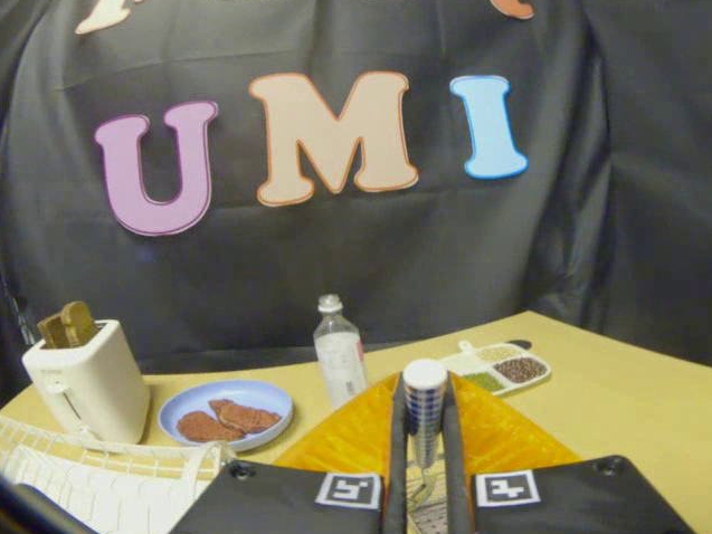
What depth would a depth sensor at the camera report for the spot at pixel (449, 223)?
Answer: About 34 in.
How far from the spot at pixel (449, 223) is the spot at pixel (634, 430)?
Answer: About 27 in.
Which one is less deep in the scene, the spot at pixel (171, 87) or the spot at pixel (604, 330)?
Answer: The spot at pixel (171, 87).
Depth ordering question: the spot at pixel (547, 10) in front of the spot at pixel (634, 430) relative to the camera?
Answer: No.
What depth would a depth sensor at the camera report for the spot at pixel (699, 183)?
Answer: About 24 in.
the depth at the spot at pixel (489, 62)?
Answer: About 31 in.
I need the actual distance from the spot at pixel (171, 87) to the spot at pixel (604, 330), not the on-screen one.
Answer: About 58 in.
